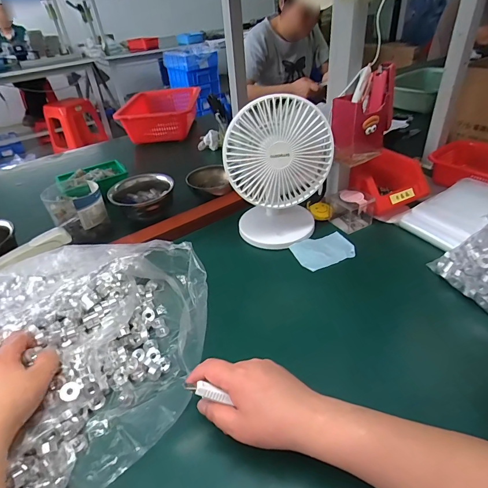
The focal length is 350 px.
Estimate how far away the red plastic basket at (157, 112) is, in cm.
111.7
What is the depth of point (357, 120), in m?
0.511
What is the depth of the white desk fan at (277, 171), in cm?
56.2
